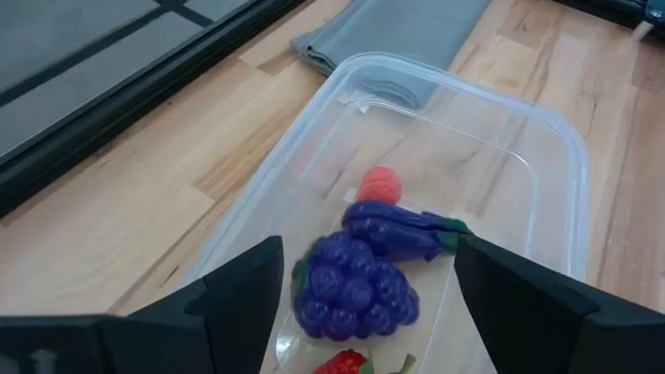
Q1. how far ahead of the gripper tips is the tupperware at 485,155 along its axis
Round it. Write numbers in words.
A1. Fifteen centimetres.

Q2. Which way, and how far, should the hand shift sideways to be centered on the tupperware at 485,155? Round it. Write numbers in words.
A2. Right ten centimetres.

